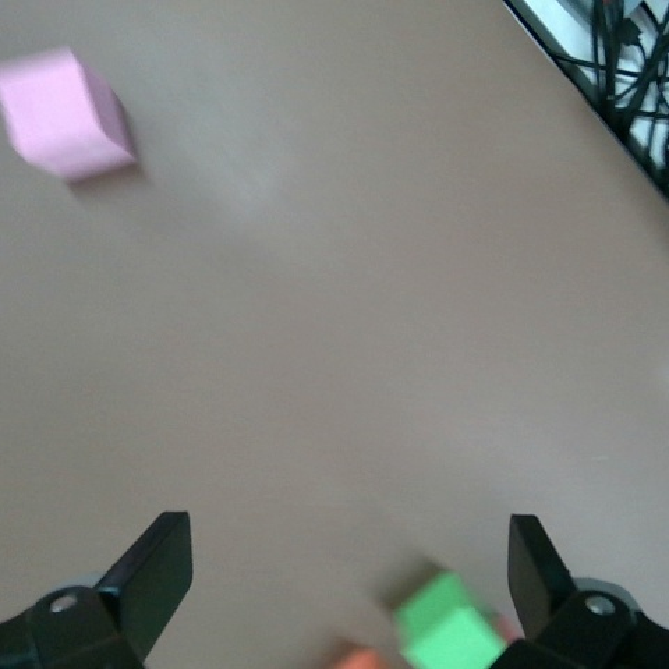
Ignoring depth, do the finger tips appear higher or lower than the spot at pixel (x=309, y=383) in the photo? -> In the photo, the finger tips appear lower than the spot at pixel (x=309, y=383).
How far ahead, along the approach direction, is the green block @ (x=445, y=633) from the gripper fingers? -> It's 250 mm.
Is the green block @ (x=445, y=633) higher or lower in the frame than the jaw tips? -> In the frame, the green block @ (x=445, y=633) appears lower than the jaw tips.
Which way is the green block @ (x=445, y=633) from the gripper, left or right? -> Right, as far as I can tell.
